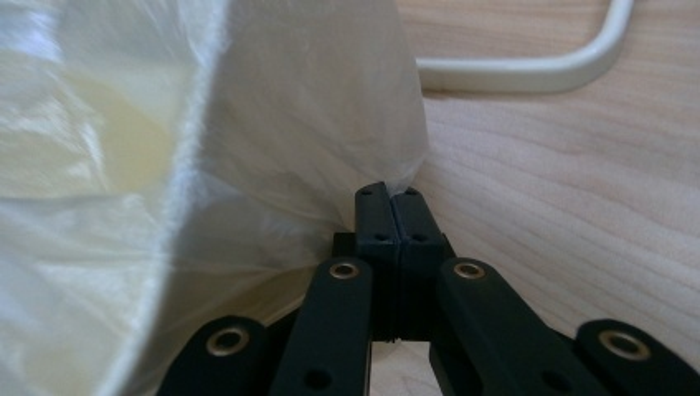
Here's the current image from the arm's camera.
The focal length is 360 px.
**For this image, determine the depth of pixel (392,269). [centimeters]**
8.2 cm

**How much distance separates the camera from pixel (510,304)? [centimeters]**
6.2 cm

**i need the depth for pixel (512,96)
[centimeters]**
18.5 cm

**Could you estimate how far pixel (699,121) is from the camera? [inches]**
5.9 in

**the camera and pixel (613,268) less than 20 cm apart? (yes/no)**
yes

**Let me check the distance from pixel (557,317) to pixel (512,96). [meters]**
0.109 m

